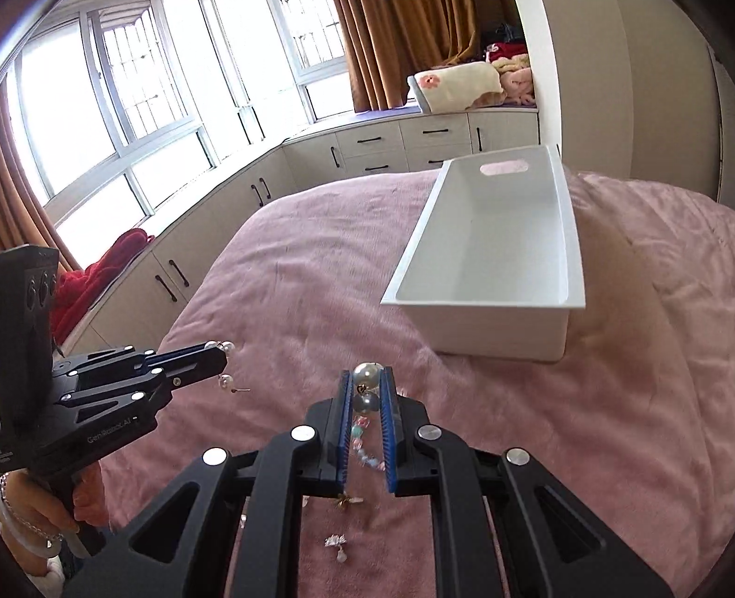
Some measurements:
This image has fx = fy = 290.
**Determine whether the point at (486,477) or the point at (404,238) is closer to the camera.
Options: the point at (404,238) | the point at (486,477)**
the point at (486,477)

**Determine whether the point at (476,103) or the point at (345,173) is closer to the camera.
Options: the point at (345,173) | the point at (476,103)**
the point at (476,103)

**Determine whether the point at (578,281) or the point at (515,238) is closer to the camera.
Options: the point at (515,238) | the point at (578,281)**
the point at (578,281)

